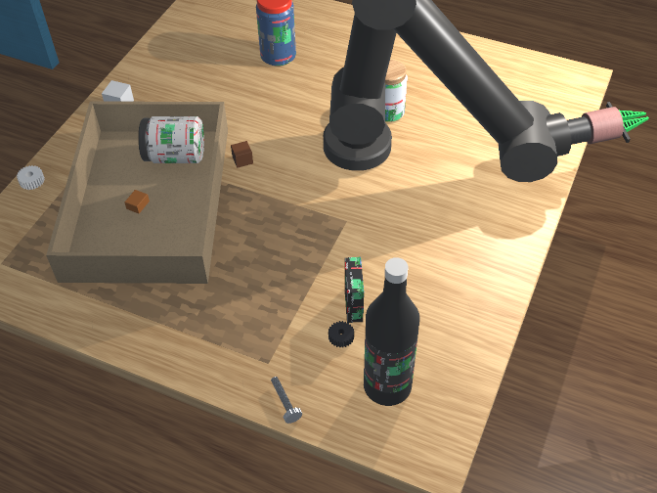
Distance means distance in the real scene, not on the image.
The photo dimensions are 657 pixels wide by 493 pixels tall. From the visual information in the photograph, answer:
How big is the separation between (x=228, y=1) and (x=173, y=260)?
2.658ft

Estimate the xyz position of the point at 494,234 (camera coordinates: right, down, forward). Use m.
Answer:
(0.296, -0.022, 1.565)

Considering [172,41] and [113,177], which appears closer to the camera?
[113,177]

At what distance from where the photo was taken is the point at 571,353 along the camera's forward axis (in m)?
2.173

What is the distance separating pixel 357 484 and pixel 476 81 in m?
0.962

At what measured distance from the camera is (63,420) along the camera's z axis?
207.6 cm

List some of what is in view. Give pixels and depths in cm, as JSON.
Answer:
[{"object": "bottle", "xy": [391, 338], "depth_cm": 120.6}, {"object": "block", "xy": [117, 92], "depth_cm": 175.6}, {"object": "gear", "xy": [341, 334], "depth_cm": 143.5}]

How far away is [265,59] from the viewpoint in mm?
1857

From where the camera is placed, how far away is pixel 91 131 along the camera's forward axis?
1678 mm

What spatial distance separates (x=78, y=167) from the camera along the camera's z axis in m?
1.600

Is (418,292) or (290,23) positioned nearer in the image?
(418,292)

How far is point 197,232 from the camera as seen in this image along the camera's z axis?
1.573 metres

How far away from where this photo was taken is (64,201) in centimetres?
152.6

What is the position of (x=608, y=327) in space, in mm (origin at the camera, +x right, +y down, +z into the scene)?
(709, 204, 2221)

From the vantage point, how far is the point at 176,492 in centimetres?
195.9

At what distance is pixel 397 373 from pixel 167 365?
0.379 meters

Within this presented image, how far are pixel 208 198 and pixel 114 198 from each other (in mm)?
214

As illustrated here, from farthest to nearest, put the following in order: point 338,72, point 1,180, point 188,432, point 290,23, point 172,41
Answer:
point 1,180 → point 188,432 → point 172,41 → point 290,23 → point 338,72
